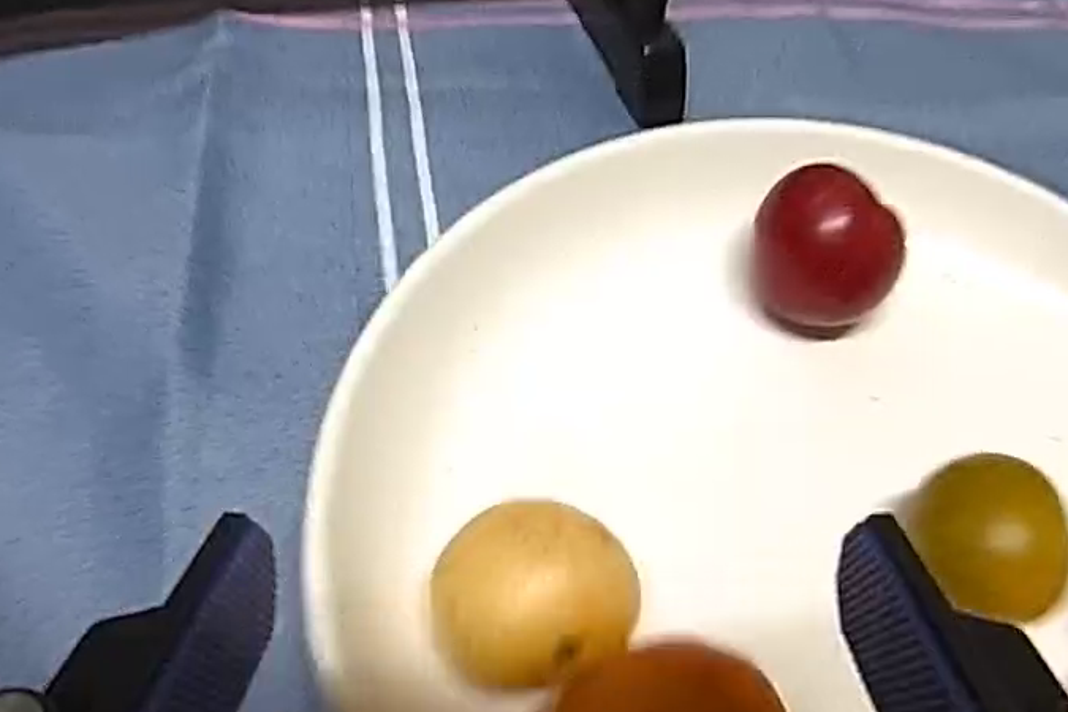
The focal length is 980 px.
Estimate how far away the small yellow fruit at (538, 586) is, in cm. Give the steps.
Real size: about 3.8 cm
Opposite edges: (438, 634), (623, 547)
Apparent size = sqrt((623 - 438)^2 + (634 - 547)^2) = 204 px
Distance from the camera = focal length * real size / apparent size = 980 * 3.8 / 204 = 18.3 cm
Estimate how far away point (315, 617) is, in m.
0.162
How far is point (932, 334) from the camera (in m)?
0.259
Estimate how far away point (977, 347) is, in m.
0.257
